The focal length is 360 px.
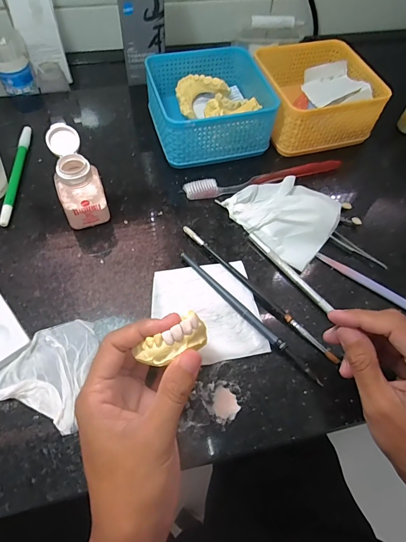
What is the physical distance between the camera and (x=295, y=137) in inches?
16.21

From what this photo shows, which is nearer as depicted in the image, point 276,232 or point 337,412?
point 337,412

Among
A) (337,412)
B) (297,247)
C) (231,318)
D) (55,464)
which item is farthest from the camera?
(297,247)

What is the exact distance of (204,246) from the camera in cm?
35.4

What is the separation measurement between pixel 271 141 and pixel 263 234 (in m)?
0.146

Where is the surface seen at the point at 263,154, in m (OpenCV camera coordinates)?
(0.075, -0.145, 0.441)

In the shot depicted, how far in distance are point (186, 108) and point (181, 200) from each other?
129 millimetres

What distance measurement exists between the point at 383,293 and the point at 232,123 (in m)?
0.233

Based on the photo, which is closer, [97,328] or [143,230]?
[97,328]

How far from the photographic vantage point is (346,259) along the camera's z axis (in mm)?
358

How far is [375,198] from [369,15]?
0.750 m

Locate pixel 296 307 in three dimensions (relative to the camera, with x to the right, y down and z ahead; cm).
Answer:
(8.7, 3.4, 33.2)

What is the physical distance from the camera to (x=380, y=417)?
0.242 metres

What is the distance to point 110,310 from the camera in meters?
0.320

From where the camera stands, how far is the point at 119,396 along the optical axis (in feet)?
0.787

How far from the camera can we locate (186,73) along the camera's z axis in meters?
0.448

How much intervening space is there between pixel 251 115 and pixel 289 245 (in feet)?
0.488

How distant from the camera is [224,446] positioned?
0.268m

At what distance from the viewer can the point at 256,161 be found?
1.425 ft

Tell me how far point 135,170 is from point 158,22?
0.627 feet

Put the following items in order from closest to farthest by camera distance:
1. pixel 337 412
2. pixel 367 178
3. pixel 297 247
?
1. pixel 337 412
2. pixel 297 247
3. pixel 367 178

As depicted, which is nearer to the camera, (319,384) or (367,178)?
(319,384)

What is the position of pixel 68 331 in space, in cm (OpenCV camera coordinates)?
(-11.7, 5.3, 30.8)
